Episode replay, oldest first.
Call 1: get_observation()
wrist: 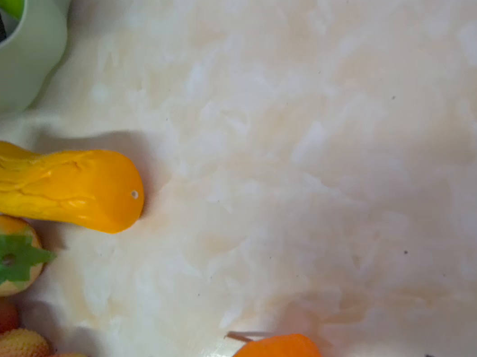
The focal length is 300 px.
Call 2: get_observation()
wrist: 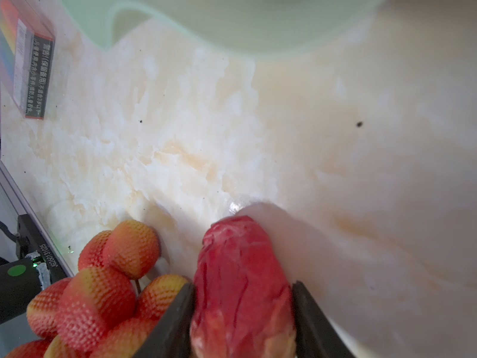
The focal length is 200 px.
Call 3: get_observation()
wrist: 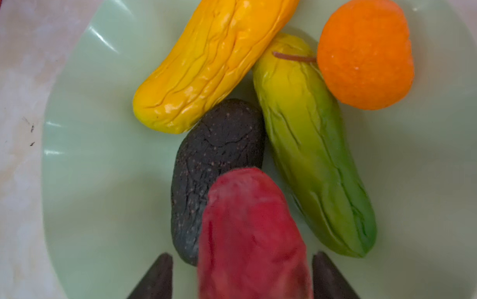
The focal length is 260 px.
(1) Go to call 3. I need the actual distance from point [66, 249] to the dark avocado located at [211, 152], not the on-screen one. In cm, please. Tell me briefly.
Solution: About 8.8 cm.
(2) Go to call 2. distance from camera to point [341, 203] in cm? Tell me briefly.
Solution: Roughly 8.9 cm.
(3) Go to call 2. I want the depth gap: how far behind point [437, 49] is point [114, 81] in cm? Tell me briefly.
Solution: About 9.8 cm.
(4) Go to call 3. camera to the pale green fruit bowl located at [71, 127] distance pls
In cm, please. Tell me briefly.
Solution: Looks like 15.2 cm.
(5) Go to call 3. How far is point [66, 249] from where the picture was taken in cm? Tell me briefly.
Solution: Somewhere near 14.1 cm.
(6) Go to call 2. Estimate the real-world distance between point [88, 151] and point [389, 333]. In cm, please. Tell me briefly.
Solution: Just about 25.7 cm.
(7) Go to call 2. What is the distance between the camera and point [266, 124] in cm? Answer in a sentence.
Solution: That's 10.2 cm.
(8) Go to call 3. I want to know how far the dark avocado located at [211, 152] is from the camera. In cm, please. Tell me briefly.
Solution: Maybe 14.1 cm.
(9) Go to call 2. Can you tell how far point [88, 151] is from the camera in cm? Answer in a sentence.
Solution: Point [88, 151] sits about 20.0 cm away.
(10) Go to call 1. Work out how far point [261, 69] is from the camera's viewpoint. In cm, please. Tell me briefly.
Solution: 17.5 cm.
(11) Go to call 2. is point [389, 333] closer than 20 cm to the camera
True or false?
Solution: True.
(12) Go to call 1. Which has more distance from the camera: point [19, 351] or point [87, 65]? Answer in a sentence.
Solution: The more distant is point [87, 65].
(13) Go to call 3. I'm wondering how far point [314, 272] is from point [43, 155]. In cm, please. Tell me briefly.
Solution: 15.0 cm
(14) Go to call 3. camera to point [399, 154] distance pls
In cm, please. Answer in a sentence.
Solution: I'd say 13.3 cm.
